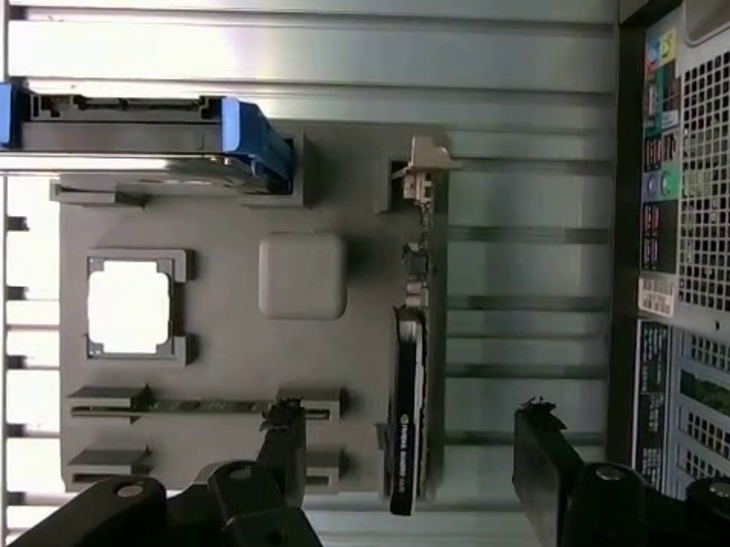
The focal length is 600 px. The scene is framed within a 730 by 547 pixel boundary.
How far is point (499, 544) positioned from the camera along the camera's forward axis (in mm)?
355

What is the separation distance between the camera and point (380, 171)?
0.298 meters

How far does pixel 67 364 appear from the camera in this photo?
342 millimetres

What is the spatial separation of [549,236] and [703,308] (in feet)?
0.316

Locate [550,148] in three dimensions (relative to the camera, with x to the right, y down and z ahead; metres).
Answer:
(0.107, -0.072, 0.338)

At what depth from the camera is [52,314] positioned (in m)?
0.349

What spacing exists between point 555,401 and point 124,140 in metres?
0.273

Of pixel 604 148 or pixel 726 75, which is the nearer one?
pixel 726 75

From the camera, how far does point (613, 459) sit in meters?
0.337

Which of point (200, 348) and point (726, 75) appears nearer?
point (726, 75)

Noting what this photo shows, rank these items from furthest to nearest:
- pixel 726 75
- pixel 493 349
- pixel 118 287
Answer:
pixel 493 349 > pixel 118 287 > pixel 726 75

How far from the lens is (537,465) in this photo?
127mm

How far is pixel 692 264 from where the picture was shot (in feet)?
0.902

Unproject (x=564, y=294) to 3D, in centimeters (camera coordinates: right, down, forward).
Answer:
(11.5, 1.2, 34.5)

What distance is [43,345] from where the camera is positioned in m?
0.351

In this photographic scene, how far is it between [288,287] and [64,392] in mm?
215

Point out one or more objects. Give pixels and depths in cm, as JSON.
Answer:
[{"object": "gpu", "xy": [407, 389], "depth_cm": 26.8}]

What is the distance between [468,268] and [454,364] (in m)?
0.056
